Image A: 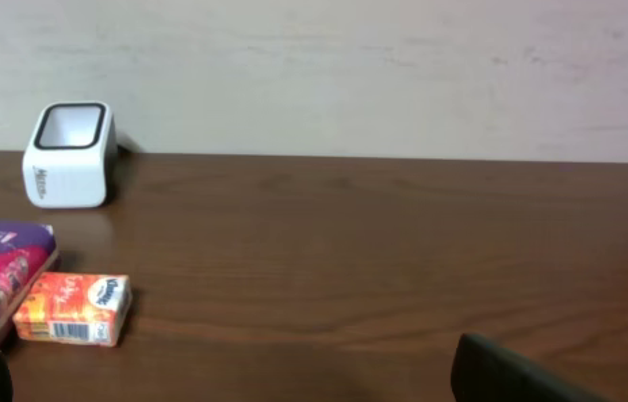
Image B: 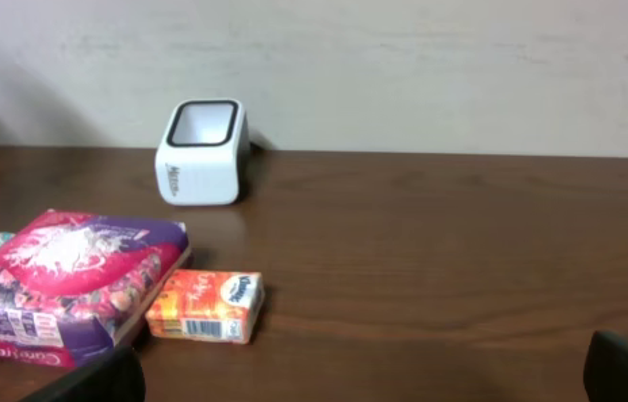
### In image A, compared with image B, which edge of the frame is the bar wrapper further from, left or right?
right

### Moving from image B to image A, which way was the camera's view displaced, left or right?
right

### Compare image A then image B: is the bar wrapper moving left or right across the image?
right

